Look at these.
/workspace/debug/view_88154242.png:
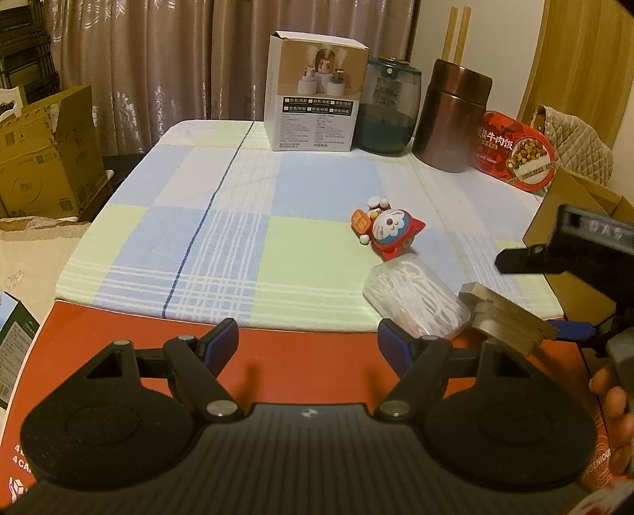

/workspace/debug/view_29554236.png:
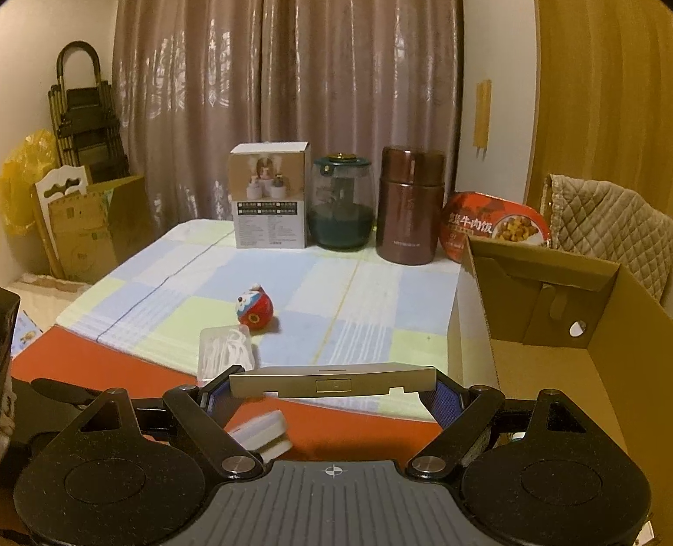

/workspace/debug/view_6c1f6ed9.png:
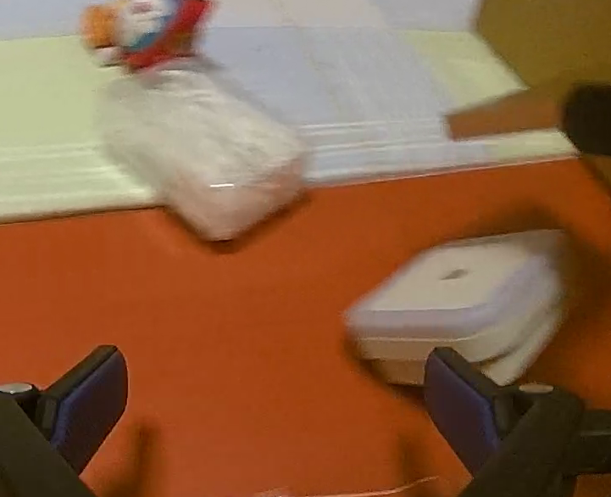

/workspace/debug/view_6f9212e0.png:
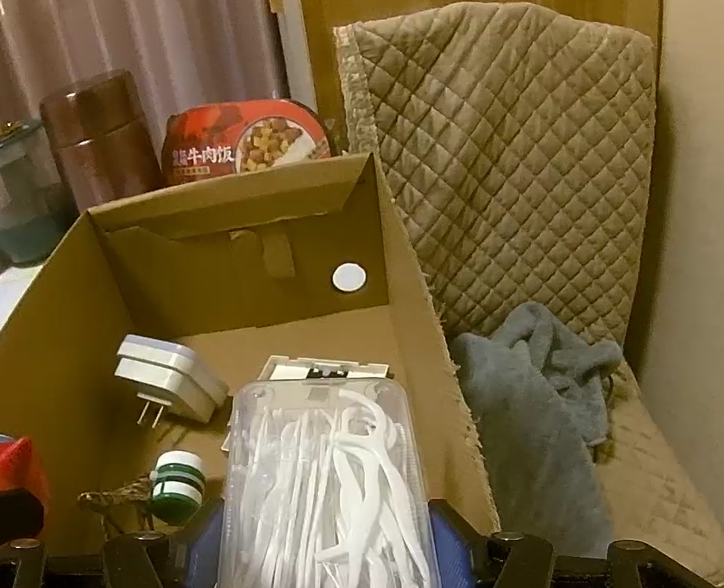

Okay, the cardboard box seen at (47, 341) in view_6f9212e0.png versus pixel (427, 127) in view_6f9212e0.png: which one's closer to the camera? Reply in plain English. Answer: Between pixel (427, 127) in view_6f9212e0.png and the cardboard box seen at (47, 341) in view_6f9212e0.png, the nearer to the camera turns out to be the cardboard box seen at (47, 341) in view_6f9212e0.png.
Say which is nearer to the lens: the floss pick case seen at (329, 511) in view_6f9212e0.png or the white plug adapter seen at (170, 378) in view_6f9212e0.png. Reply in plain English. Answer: Looking at the floss pick case seen at (329, 511) in view_6f9212e0.png and the white plug adapter seen at (170, 378) in view_6f9212e0.png, what sits nearer the lens is the floss pick case.
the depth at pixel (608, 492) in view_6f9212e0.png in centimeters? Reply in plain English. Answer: The distance between the lens and pixel (608, 492) in view_6f9212e0.png is 62.7 centimetres.
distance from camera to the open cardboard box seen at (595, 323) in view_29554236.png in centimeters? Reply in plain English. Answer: From the lens, the open cardboard box seen at (595, 323) in view_29554236.png is about 31.9 centimetres away.
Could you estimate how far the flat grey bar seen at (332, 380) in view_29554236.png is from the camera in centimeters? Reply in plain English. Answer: The distance between the lens and the flat grey bar seen at (332, 380) in view_29554236.png is 11.6 centimetres.
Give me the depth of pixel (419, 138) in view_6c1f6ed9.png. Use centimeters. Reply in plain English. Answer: From where the picture was taken, pixel (419, 138) in view_6c1f6ed9.png is about 33.0 centimetres away.
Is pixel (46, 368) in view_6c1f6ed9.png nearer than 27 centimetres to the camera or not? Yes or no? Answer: Yes
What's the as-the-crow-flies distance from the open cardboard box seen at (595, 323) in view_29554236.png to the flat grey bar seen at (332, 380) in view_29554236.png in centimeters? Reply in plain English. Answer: In the real scene, the open cardboard box seen at (595, 323) in view_29554236.png and the flat grey bar seen at (332, 380) in view_29554236.png are separated by 39.3 centimetres, point to point.
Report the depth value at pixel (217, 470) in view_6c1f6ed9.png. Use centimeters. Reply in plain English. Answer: Along the camera's viewing axis, pixel (217, 470) in view_6c1f6ed9.png is 19.1 centimetres out.
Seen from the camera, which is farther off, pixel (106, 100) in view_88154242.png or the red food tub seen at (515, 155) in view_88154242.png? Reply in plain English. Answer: Of pixel (106, 100) in view_88154242.png and the red food tub seen at (515, 155) in view_88154242.png, the more distant from the viewpoint is pixel (106, 100) in view_88154242.png.
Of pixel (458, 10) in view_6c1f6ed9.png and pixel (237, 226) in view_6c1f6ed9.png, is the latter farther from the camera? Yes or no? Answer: No
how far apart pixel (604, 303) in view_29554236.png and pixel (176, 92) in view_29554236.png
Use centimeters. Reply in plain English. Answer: Between pixel (604, 303) in view_29554236.png and pixel (176, 92) in view_29554236.png, the distance is 184.6 centimetres.
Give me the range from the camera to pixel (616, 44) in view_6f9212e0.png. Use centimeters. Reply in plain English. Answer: The z-distance from the camera to pixel (616, 44) in view_6f9212e0.png is 61.1 centimetres.
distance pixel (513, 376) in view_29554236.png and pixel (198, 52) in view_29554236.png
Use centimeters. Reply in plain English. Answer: Going straight from pixel (513, 376) in view_29554236.png to pixel (198, 52) in view_29554236.png covers 181.1 centimetres.
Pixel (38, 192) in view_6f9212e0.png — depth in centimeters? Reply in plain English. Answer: The estimated depth of pixel (38, 192) in view_6f9212e0.png from the camera is 56.8 centimetres.
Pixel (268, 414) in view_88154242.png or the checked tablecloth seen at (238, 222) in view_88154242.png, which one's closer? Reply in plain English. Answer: In the depth comparison of the checked tablecloth seen at (238, 222) in view_88154242.png and pixel (268, 414) in view_88154242.png, the closer one is pixel (268, 414) in view_88154242.png.
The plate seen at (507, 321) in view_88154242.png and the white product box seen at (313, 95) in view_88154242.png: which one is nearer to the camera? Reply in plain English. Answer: Of the plate seen at (507, 321) in view_88154242.png and the white product box seen at (313, 95) in view_88154242.png, the lower depth value goes to the plate.
